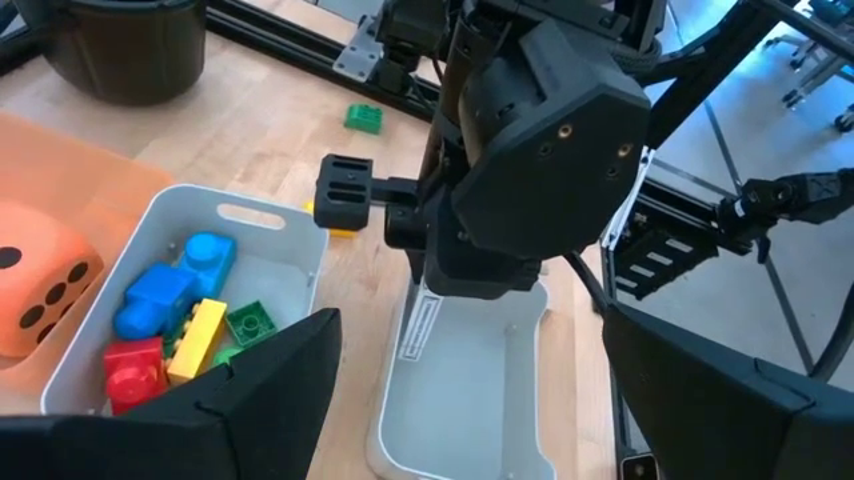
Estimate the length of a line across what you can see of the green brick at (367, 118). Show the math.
True size ≈ 4.5 cm
Endpoints: (347, 113), (380, 122)
Size in pixels = sqrt((380 - 347)^2 + (122 - 113)^2) = 34 px
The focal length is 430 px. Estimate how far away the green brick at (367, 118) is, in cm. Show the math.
Depth = focal length * true size / size in pixels = 430 * 4.5 / 34 = 56.9 cm
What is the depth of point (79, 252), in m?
0.303
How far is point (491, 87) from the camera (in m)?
0.159
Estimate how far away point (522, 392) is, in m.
0.393
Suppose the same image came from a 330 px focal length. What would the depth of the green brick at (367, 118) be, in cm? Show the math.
Depth = focal length * true size / size in pixels = 330 * 4.5 / 34 = 43.7 cm
